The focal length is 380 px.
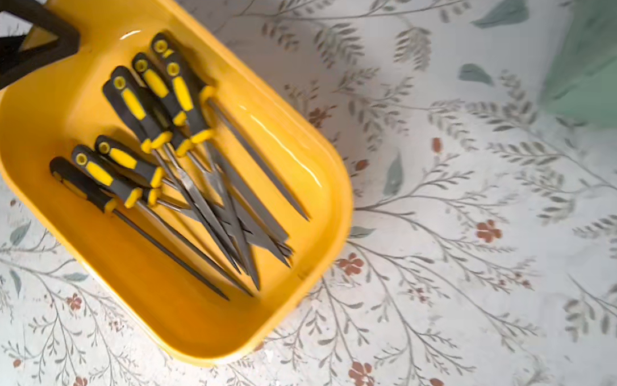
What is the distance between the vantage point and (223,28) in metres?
0.33

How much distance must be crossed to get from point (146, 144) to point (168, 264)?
9.2 centimetres

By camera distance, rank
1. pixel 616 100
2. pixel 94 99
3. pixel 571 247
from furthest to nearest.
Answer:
pixel 94 99, pixel 571 247, pixel 616 100

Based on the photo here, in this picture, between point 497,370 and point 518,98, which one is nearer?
point 497,370

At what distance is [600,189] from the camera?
28.0cm

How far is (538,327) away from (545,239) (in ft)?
0.18

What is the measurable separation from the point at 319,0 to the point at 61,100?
219mm

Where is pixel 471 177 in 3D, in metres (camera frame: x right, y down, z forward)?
(0.107, -0.007, 0.290)

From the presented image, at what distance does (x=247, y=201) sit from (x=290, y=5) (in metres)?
0.15

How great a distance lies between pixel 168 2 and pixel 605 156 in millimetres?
289

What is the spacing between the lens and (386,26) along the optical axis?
0.31 metres

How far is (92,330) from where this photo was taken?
31.1cm

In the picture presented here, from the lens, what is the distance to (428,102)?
299 mm

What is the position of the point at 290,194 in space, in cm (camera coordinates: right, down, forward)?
(-1.7, 0.2, 30.0)

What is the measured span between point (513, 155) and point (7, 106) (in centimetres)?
35.6

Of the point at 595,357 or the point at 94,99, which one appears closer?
the point at 595,357

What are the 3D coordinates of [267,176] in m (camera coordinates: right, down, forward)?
(-0.035, -0.011, 0.303)

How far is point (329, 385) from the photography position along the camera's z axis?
28.3 centimetres

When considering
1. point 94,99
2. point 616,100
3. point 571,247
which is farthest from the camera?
point 94,99

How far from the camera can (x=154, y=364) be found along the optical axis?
301 mm

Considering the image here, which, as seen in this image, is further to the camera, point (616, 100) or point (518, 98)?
point (518, 98)

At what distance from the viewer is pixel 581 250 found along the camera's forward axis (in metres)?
0.28

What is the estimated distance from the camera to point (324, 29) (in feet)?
1.03
